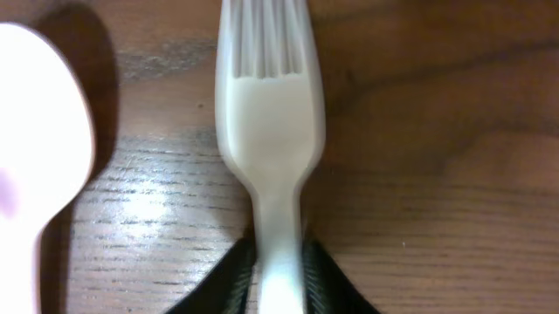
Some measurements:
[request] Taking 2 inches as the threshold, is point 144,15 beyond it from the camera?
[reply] Yes.
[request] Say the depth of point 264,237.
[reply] 3.5 inches.
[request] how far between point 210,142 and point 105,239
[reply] 2.0 inches.
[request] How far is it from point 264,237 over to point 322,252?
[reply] 0.7 inches.
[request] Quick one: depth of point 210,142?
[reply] 3.4 inches.
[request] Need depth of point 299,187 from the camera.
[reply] 3.3 inches.
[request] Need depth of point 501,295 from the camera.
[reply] 4.0 inches.
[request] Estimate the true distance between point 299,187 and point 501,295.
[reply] 3.5 inches.
